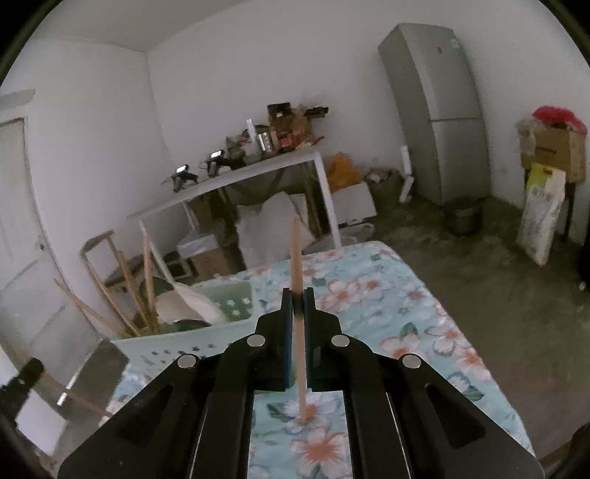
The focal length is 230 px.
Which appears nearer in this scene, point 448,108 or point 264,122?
point 448,108

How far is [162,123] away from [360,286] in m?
2.742

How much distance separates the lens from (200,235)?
4.561 feet

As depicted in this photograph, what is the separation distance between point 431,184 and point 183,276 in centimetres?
232.5

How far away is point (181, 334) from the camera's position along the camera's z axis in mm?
168

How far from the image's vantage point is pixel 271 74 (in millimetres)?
1735

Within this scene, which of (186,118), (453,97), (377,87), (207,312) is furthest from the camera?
(186,118)

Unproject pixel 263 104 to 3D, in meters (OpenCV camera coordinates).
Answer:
(-0.363, -1.333, 1.860)

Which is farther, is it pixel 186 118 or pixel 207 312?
pixel 186 118

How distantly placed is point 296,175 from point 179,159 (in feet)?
4.457

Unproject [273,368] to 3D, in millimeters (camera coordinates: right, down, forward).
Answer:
(-9, 42, 67)

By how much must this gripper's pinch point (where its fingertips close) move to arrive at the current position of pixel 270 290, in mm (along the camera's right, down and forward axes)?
(-58, 52, 284)

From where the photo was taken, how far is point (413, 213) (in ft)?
5.698

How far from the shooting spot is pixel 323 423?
181mm

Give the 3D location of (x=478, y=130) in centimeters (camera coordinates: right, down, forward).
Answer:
(152.1, -96.5, 131.4)

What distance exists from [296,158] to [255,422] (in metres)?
0.944

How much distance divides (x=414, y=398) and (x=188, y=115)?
2.661 meters

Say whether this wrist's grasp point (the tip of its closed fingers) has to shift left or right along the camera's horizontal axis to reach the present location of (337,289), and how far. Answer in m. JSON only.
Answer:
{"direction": "right", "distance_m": 0.058}

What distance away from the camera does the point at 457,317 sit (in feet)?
2.471

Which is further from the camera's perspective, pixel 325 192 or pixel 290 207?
pixel 290 207

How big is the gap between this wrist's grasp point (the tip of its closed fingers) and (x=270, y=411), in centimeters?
17.8

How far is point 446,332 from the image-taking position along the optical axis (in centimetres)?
23.0

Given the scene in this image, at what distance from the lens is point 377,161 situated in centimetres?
201.3

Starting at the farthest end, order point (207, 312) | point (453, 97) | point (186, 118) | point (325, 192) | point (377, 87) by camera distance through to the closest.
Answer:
point (186, 118) → point (377, 87) → point (453, 97) → point (325, 192) → point (207, 312)

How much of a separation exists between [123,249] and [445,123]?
110.36 inches

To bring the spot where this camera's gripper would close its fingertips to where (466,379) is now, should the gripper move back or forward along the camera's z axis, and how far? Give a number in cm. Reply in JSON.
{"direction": "forward", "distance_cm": 3.2}

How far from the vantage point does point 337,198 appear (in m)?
1.763
